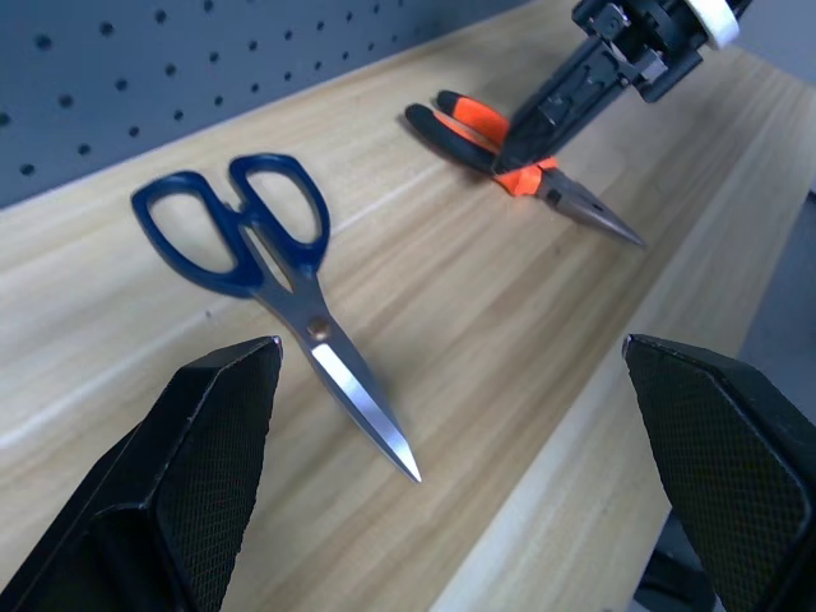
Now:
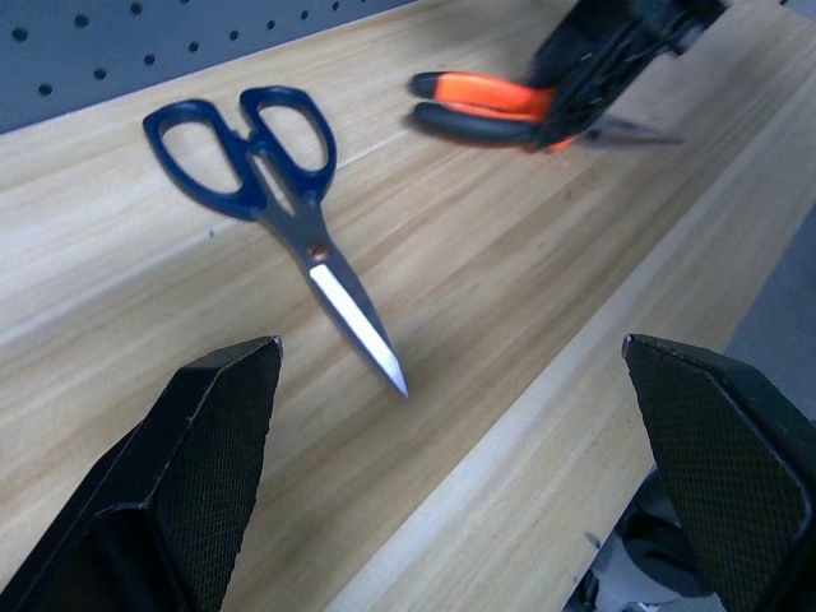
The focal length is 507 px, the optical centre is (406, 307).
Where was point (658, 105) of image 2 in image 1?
[634, 152]
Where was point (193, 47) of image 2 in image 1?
[177, 116]
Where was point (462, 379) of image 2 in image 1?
[470, 454]
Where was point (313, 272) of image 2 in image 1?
[315, 352]
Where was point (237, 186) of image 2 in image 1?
[232, 264]
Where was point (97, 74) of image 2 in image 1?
[81, 150]
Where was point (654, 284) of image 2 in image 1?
hidden
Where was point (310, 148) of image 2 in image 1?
[302, 216]
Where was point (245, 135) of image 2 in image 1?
[236, 207]
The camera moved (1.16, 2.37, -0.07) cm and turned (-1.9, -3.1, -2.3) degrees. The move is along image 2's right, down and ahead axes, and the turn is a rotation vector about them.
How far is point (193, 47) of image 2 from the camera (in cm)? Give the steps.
Match in image 1: (177, 116)
Lens distortion: small
With the camera's turn undone = (177, 116) rotated by (1.9, 3.1, 2.3) degrees = (215, 93)
Shift in y = 93 - 47 = 46 px
Pixels from centre = 93 - 307 = -214 px
Depth = (focal length · move down - pixels from centre · move ahead) / shift = (507 · 2.37 - (-214) · (-0.07)) / 46 = (1201.59 - 14.98) / 46 = 1186.61 / 46 = 25.8 cm
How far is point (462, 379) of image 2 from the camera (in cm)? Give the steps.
Match in image 1: (470, 454)
Lens distortion: small
With the camera's turn undone = (470, 454) rotated by (1.9, 3.1, 2.3) degrees = (492, 440)
Shift in y = 440 - 379 = 61 px
Pixels from centre = 440 - 307 = 133 px
Depth = (focal length · move down - pixels from centre · move ahead) / shift = (507 · 2.37 - 133 · (-0.07)) / 61 = (1201.59 - (-9.31)) / 61 = 1210.9 / 61 = 19.9 cm
